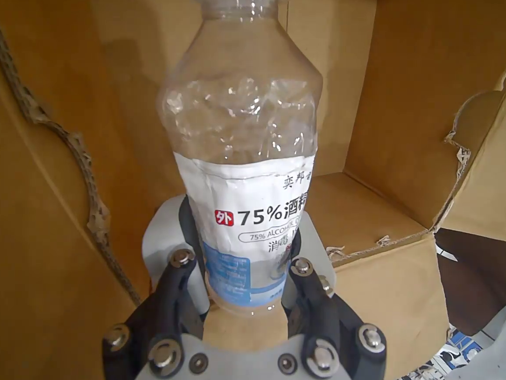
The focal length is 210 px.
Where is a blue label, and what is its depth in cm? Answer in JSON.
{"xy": [228, 272], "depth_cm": 10.4}
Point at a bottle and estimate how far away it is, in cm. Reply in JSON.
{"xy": [238, 103], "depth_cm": 6.4}
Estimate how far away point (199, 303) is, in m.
0.09
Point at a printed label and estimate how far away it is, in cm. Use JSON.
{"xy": [247, 209], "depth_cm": 8.0}
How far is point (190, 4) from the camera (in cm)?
17.4
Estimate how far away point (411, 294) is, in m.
0.19
